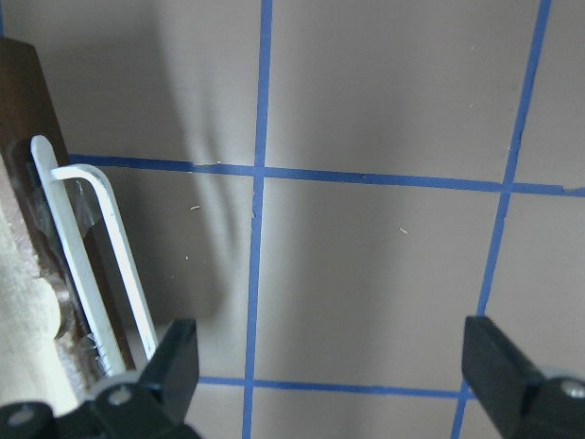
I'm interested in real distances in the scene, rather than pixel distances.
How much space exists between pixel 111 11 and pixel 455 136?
0.323 metres

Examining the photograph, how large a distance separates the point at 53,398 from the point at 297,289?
231 millimetres

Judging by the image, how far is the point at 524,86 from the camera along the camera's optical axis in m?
0.391

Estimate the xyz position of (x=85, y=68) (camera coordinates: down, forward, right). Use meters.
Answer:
(-0.135, 0.396, -0.185)

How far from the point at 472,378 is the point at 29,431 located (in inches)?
4.65

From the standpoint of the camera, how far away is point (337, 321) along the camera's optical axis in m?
0.461

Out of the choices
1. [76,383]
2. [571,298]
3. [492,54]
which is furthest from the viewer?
[571,298]

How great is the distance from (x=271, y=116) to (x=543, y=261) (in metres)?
0.303

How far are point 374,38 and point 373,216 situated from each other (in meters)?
0.161

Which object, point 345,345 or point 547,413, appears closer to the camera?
point 547,413

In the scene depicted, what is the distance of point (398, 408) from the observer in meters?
0.489

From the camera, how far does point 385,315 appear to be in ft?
1.501

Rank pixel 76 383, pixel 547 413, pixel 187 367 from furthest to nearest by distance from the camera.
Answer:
1. pixel 76 383
2. pixel 187 367
3. pixel 547 413

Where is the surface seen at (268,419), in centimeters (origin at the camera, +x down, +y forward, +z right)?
(22.5, 49.6, -2.7)

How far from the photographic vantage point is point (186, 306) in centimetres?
45.9

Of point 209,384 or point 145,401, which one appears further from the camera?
point 209,384

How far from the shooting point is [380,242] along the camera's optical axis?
0.435 metres

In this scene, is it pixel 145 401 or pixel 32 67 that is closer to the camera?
pixel 145 401

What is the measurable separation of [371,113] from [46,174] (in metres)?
0.266

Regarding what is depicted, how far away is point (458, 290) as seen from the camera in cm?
44.8

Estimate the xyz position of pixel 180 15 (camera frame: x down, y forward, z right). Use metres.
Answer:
(-0.176, 0.382, -0.097)

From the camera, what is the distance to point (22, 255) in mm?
258

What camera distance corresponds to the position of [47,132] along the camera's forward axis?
296 millimetres
